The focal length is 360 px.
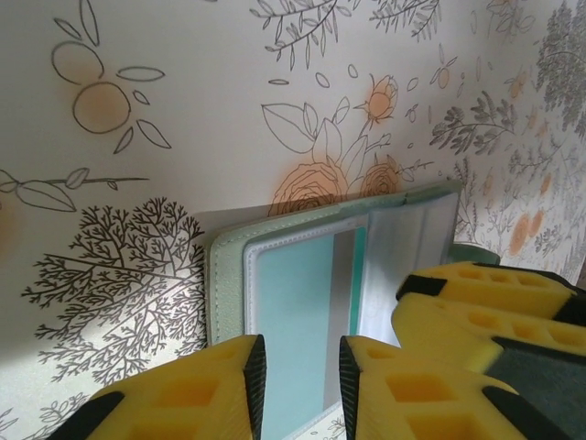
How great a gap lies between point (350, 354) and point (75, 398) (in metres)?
0.08

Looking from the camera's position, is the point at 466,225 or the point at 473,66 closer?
the point at 473,66

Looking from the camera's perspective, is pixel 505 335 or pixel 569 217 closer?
pixel 505 335

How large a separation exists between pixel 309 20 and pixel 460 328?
0.11m

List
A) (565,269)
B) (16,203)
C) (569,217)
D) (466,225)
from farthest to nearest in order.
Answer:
(565,269)
(569,217)
(466,225)
(16,203)

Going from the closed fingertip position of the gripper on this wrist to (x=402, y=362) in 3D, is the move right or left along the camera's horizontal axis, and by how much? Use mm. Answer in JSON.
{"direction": "right", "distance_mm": 20}

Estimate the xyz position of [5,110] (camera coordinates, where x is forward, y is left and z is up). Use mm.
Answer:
(72, 60, 23)

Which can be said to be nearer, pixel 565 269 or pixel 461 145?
pixel 461 145

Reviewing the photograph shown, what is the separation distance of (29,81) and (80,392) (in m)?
0.08

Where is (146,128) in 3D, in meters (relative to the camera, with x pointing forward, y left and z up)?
(0.091, 0.038, 0.024)

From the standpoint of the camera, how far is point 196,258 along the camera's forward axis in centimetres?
11.1

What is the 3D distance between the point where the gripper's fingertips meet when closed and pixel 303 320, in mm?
48

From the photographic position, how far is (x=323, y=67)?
12.2cm

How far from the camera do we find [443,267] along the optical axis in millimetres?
162

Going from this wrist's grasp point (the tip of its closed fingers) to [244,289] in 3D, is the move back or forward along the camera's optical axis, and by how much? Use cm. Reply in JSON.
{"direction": "forward", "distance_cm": 2.7}

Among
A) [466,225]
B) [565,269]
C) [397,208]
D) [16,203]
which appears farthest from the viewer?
[565,269]

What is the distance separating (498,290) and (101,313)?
142 mm

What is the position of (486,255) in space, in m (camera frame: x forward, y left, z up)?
(0.212, -0.114, -0.021)

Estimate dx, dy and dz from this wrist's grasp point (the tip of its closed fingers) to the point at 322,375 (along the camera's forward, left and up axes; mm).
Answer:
(66, -10, -35)

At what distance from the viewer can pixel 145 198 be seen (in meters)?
0.10

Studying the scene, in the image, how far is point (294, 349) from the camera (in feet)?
0.47

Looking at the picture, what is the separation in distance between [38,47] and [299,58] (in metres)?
0.07

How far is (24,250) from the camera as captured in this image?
0.08 metres

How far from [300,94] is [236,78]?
25mm

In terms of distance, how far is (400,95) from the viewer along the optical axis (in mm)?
153

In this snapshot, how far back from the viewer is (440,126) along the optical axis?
181 mm

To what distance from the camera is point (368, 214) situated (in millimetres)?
152
